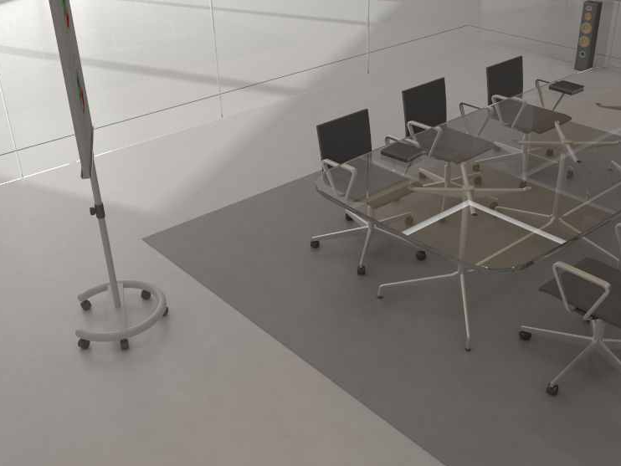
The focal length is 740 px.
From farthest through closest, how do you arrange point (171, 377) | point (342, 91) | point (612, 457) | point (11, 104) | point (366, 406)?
point (342, 91), point (11, 104), point (171, 377), point (366, 406), point (612, 457)

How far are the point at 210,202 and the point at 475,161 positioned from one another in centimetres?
208

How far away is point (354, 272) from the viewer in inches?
177

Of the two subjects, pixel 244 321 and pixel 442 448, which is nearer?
pixel 442 448

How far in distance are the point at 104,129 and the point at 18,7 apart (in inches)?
46.0

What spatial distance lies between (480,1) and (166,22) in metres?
4.19

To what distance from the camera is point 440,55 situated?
27.7ft

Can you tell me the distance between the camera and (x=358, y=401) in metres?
3.53

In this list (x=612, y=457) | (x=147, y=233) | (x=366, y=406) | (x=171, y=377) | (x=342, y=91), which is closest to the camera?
(x=612, y=457)

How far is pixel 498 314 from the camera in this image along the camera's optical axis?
4081 mm

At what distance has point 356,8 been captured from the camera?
7.46 metres

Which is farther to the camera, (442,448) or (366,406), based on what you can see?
(366,406)

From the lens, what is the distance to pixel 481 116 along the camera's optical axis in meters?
4.72

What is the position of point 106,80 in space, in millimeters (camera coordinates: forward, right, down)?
(6006, -1645, -1231)

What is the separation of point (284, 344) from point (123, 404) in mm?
865

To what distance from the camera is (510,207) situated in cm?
363

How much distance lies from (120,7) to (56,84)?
0.80 m

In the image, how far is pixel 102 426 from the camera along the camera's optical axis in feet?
11.3

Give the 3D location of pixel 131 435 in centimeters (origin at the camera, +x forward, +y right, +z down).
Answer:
(338, -81, 91)

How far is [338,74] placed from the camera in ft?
25.0

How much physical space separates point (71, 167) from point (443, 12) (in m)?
4.59

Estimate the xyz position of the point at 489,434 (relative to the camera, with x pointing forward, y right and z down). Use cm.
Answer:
(330, 80, 90)

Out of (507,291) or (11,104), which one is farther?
(11,104)
